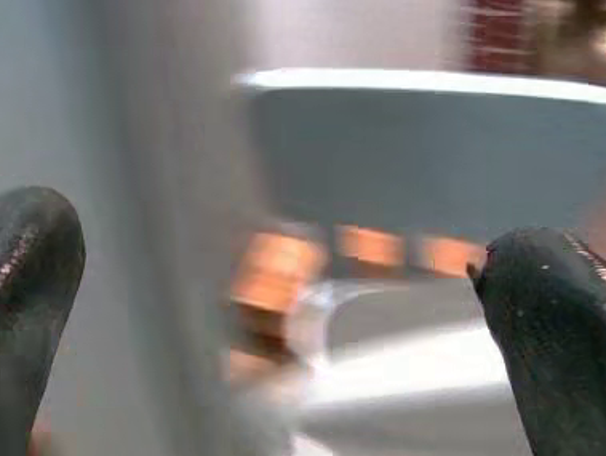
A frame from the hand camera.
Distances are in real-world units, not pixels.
### So how far is the point at (530,296) from the point at (35,312)? A rough figure will do. Spell it out.
Seven centimetres.

### Give the depth of the point at (378,16) relative to the camera. A rough figure will do. Spell it out.
Ninety centimetres.

### Work out how far the point at (530,296) is from the camera's viewpoint. A rough figure will do. Spell it out.
Nine centimetres.

### What is the depth value of the point at (584,396)? A rough figure will do. Spell it out.
Eight centimetres.

### Please report the distance between the lens and the point at (35,312). A rough figure will do. Spell it out.
Eight centimetres.

